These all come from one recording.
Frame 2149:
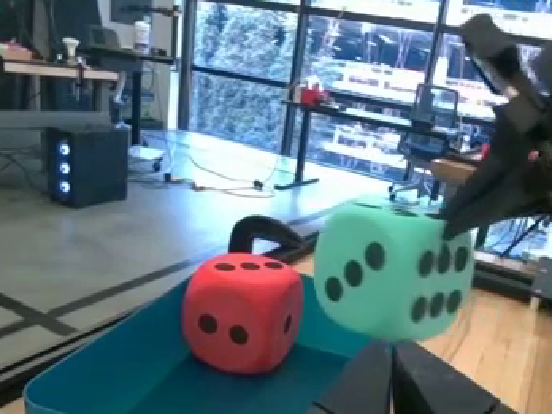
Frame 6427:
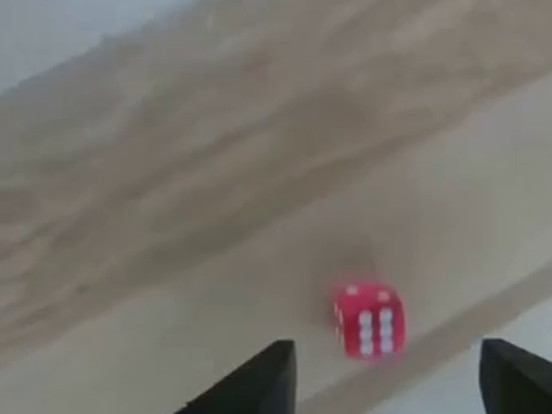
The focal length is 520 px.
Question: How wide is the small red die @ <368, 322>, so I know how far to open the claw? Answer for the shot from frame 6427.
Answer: 15 mm

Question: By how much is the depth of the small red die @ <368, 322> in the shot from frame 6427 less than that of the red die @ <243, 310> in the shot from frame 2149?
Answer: 284 mm

